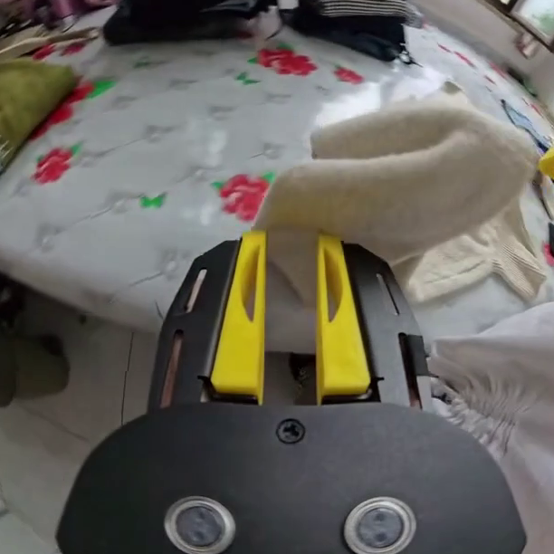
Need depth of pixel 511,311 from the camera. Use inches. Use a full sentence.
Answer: The z-distance from the camera to pixel 511,311 is 19.3 in.
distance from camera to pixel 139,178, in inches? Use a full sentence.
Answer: From the lens, pixel 139,178 is about 18.1 in away.
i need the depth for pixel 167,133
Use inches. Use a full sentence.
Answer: The distance from the camera to pixel 167,133 is 19.8 in.
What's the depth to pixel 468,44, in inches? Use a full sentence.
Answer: Along the camera's viewing axis, pixel 468,44 is 57.0 in out.
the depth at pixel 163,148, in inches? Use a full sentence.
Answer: Looking through the camera, pixel 163,148 is about 19.3 in away.
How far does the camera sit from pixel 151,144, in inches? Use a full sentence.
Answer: Relative to the camera, pixel 151,144 sits at a depth of 19.2 in.
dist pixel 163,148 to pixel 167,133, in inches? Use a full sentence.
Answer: A straight line from pixel 163,148 to pixel 167,133 would be 2.0 in long.
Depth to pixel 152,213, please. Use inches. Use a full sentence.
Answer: Pixel 152,213 appears at a camera distance of 17.4 in.
